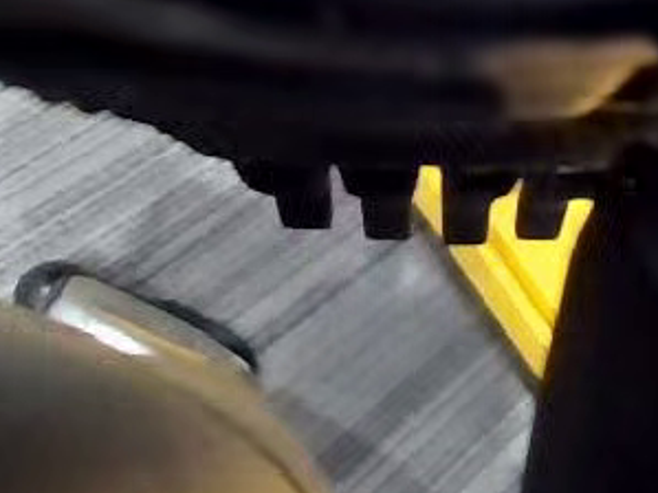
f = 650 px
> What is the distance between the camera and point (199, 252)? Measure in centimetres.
66.3
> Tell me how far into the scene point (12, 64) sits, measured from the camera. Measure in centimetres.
7.1
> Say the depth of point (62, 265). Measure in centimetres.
64.5
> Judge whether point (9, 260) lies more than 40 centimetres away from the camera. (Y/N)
Y
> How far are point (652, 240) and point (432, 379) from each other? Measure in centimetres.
65.9
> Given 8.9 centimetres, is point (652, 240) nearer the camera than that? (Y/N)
Y
